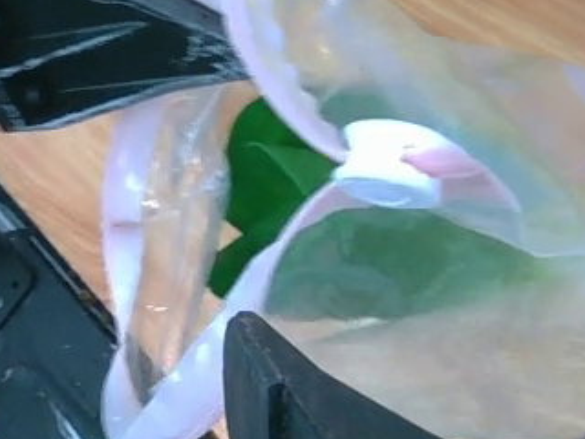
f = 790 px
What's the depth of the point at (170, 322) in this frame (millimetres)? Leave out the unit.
252
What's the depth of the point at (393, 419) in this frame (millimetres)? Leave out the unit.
94
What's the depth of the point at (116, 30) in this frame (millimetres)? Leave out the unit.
225
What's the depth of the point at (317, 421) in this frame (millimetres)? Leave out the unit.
91
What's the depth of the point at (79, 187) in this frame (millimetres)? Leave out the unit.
570
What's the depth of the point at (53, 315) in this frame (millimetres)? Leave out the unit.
549
